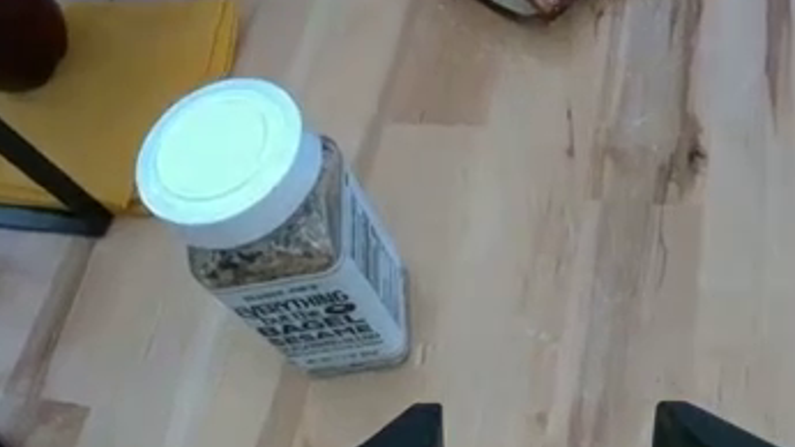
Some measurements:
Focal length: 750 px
Would the NumPy slice img[:, :img.shape[1] // 2] include the jar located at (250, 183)?
=> yes
If the camera were rotated 180 degrees about its viewing axis, would the jar appear to the right of the gripper?
=> yes
